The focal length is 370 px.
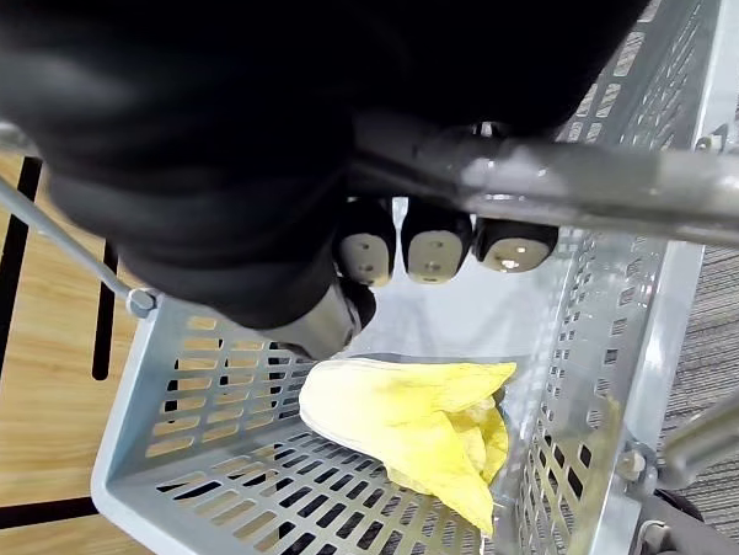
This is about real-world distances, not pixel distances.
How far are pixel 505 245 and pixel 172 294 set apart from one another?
0.227 ft

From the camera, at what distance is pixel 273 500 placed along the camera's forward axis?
0.783ft

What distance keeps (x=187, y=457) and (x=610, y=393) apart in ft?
0.866

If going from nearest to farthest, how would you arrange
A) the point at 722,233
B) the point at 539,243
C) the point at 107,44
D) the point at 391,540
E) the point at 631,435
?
the point at 107,44 < the point at 722,233 < the point at 539,243 < the point at 631,435 < the point at 391,540

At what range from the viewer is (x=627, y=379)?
12.2 centimetres

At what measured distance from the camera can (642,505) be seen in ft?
0.363

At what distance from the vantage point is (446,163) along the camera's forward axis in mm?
65

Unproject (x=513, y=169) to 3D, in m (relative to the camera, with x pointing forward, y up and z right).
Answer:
(0.063, 0.018, 0.024)

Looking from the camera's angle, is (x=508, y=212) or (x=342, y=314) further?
(x=342, y=314)

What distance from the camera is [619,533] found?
0.110 m

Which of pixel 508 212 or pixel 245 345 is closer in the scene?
pixel 508 212

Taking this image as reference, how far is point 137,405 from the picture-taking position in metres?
0.230

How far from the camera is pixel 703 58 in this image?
142mm

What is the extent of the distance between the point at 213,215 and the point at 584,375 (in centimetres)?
18.8

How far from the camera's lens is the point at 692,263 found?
4.77 inches

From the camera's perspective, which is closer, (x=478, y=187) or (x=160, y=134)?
(x=160, y=134)

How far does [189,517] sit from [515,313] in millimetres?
296

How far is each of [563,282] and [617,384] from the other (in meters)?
0.203

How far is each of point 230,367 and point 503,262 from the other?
249 millimetres

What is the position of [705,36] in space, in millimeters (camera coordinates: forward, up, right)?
(144, 92, 128)

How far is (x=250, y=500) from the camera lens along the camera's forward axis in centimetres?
23.5

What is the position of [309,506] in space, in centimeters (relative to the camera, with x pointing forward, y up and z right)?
(24.3, -15.5, -4.1)

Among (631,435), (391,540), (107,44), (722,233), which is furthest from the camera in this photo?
(391,540)
